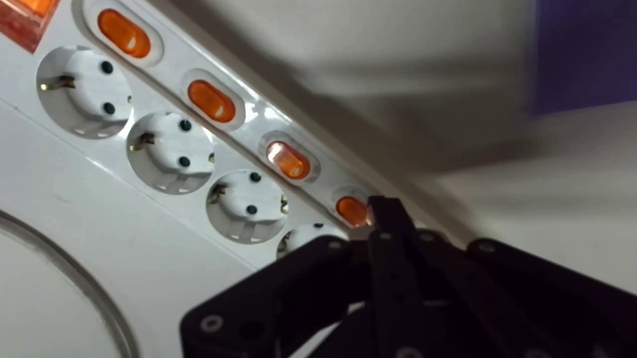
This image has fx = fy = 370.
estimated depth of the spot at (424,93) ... 0.190 metres
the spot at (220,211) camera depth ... 0.184 metres
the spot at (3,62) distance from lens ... 0.148 metres
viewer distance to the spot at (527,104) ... 0.192 metres
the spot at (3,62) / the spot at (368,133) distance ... 0.164 metres
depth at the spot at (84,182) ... 0.211 metres
